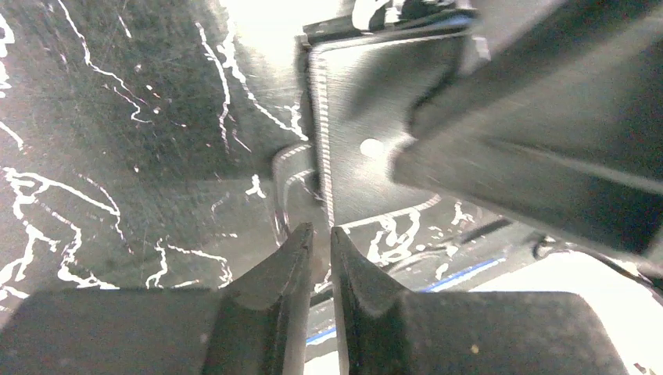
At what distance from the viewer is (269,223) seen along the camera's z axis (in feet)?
0.632

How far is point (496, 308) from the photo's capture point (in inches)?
1.28

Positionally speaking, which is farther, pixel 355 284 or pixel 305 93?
pixel 305 93

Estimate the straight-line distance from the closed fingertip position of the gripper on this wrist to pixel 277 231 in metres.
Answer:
0.058

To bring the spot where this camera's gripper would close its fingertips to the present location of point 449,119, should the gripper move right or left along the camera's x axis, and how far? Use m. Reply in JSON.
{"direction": "right", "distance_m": 0.043}

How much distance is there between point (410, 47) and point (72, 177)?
0.144 meters

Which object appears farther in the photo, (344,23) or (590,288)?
(590,288)

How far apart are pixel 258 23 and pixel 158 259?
0.132 meters

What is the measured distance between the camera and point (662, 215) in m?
0.085

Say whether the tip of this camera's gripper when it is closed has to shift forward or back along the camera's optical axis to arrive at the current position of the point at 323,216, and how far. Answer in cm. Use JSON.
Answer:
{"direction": "forward", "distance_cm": 5.7}

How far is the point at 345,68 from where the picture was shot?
0.133 meters

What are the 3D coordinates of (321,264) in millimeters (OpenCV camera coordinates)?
(-3, 54, 246)

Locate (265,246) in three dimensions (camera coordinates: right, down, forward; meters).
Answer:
(-0.036, 0.034, 0.206)

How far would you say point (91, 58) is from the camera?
105 mm

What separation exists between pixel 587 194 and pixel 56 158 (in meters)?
0.177

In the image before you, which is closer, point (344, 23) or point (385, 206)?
point (344, 23)

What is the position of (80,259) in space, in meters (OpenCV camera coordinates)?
(-0.117, 0.033, 0.160)

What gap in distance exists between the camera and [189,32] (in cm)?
11.1

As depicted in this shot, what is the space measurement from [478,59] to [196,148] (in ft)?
0.458

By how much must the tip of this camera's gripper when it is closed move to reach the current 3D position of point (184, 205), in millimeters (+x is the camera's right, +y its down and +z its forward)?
(-65, -11, 12)

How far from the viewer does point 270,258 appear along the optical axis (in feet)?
0.332

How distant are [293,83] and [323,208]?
0.271 ft

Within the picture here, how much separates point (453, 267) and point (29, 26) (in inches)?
14.22

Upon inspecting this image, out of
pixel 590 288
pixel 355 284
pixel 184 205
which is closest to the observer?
pixel 355 284

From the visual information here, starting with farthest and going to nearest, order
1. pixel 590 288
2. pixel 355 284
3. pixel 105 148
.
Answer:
pixel 590 288 → pixel 105 148 → pixel 355 284

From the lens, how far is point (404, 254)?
286mm

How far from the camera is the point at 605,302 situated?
80.8 cm
